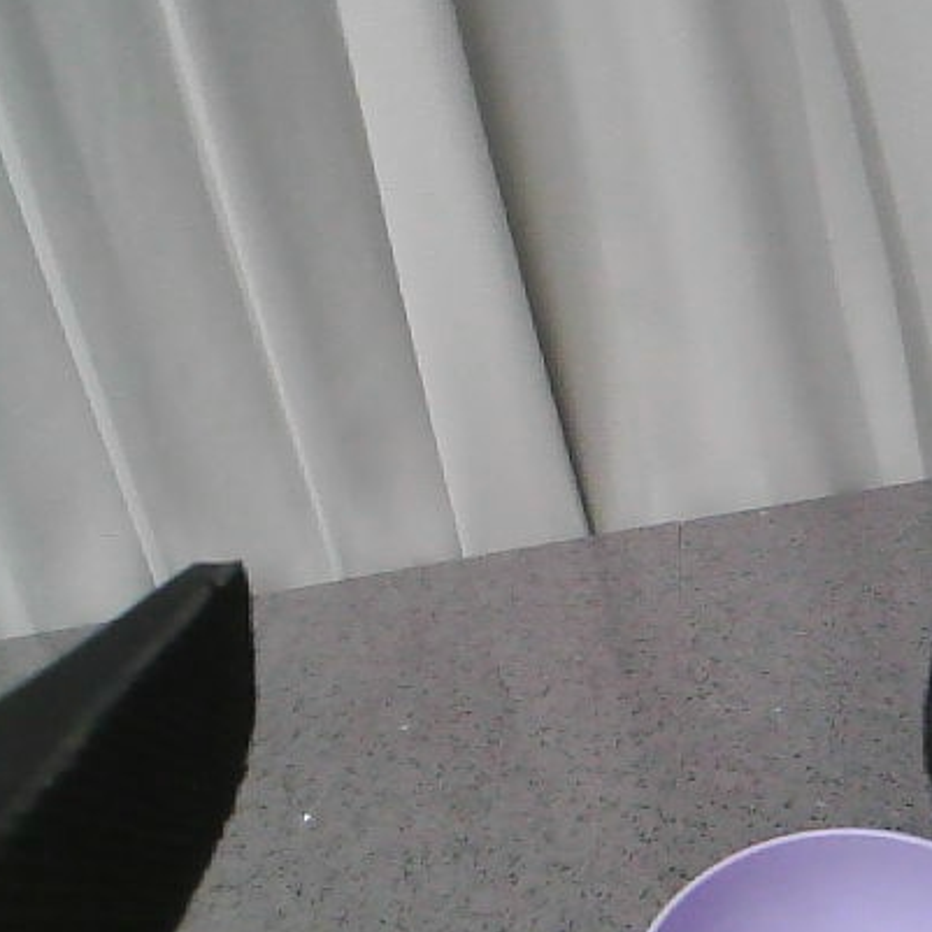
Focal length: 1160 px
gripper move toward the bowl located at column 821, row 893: right: 7.8 cm, then down: 24.6 cm, then forward: 20.9 cm
